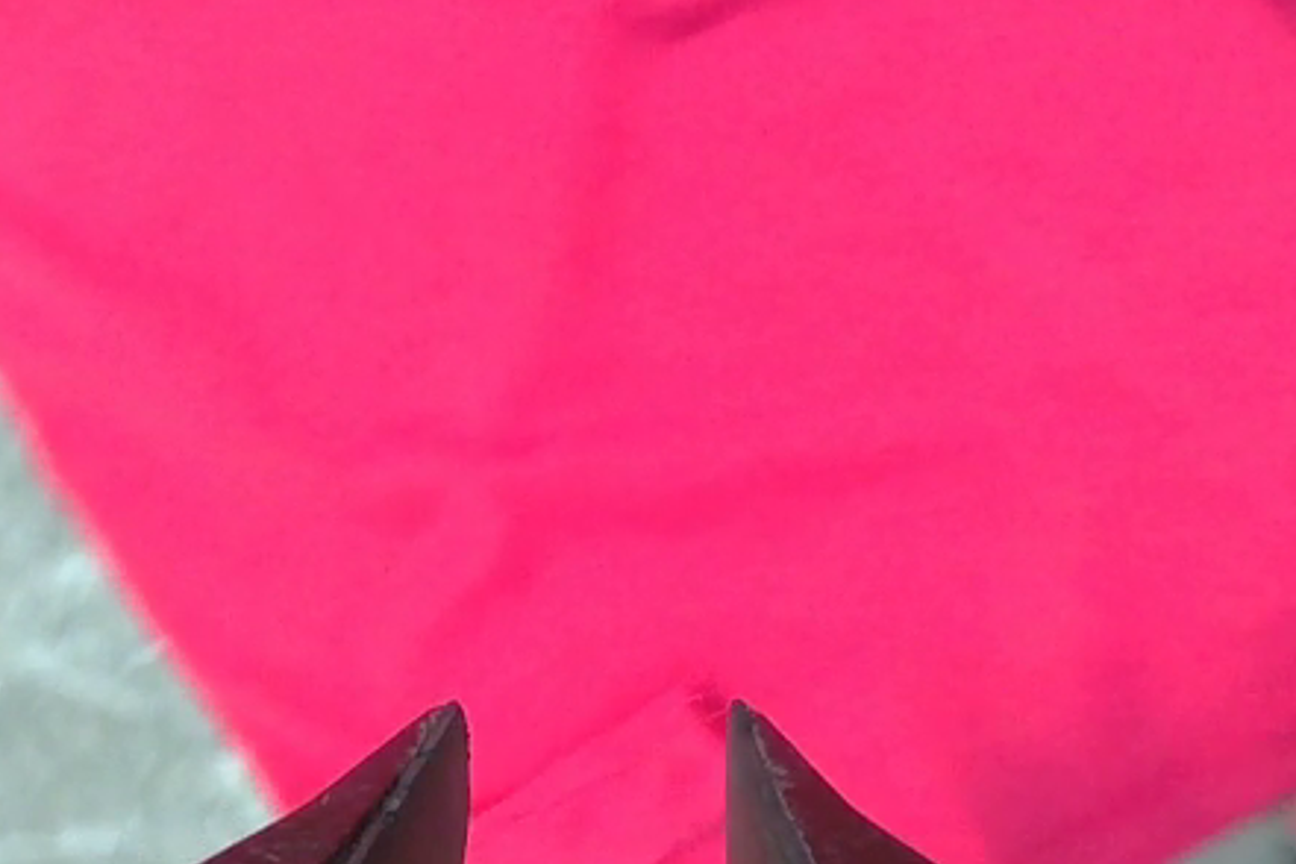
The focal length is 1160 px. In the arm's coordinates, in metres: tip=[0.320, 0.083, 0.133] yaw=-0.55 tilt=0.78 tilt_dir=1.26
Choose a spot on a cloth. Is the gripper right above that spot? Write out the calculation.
Cloth: at (956, 333)
Spot straight below the gripper: (731, 615)
Offset right in the image ≈ 0.048 m
Offset up in the image ≈ 0.062 m
Image right, in the arm's axes = (cos(yaw), sin(yaw)) = (cos(-0.55), sin(-0.55)) = (0.853, -0.523)
Image up, in the arm's axes = (-sin(yaw), cos(yaw)) = (0.523, 0.853)
Move = offset right × image right + offset up × image up = 0.048 × (0.853, -0.523) + 0.062 × (0.523, 0.853) = (0.073, 0.028) m
Goal = tip + move = (0.320, 0.083) + (0.073, 0.028) = (0.393, 0.111) m
Length of the move = √(0.073² + 0.028²) = 0.078 m
Lined up (within 0.02 m)? 0.078 ≥ 0.02, so no
